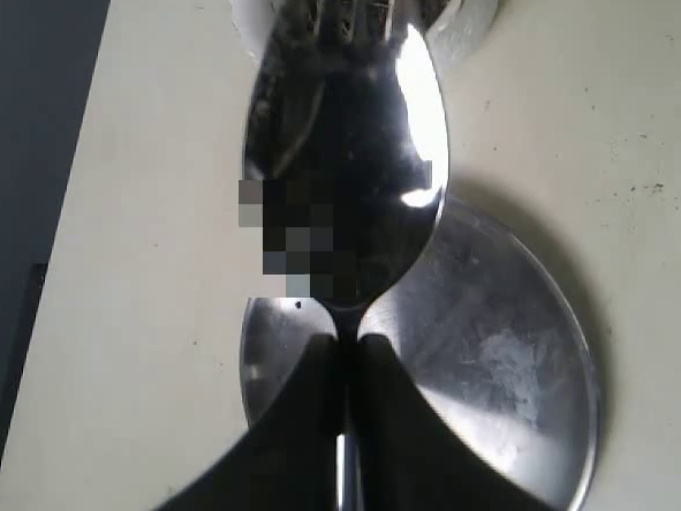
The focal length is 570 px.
camera to the spoon seen at (349, 171) longer than camera to the spot at (214, 327)? Write 1 for yes and 0 for no.
0
Give the depth of the pot seen at (247, 15) relative to the camera.
25.1 cm
The spot at (369, 410) is how far from the camera?
8.7 cm
Say the depth of the spot at (651, 345).
24.5 cm
Along the camera's optical axis, how much farther is the spot at (204, 332) than the spot at (430, 76)?
28.4 cm
distance the spoon seen at (349, 171) and the spot at (651, 345)
19.8 cm
What is the Euclidean distance between the spot at (204, 332) and the pot seen at (247, 15)?
21.5 cm
What's the straight distance from the spot at (214, 327) over to the spot at (554, 141)?
24.1 cm
